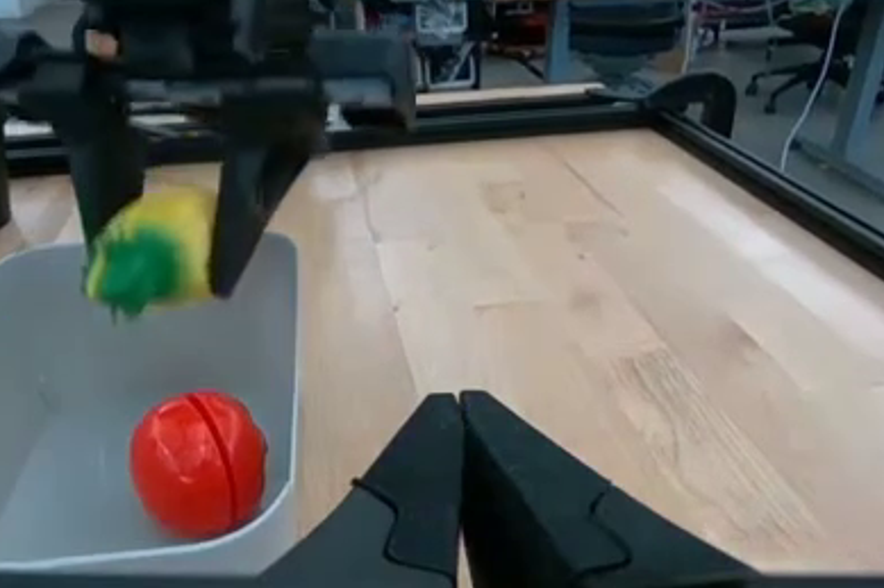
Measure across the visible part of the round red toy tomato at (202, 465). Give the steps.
Real size ≈ 4.8 cm
Edges: (130, 465), (262, 465)
Apparent size = 262 - 130 = 132 px
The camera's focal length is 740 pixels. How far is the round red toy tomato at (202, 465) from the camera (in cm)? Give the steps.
Distance = focal length * real size / apparent size = 740 * 4.8 / 132 = 26.9 cm
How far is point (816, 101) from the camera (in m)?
3.592
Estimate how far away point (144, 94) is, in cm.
27.9
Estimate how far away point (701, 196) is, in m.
0.572
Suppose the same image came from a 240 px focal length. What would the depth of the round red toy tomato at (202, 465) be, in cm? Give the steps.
Distance = focal length * real size / apparent size = 240 * 4.8 / 132 = 8.7 cm
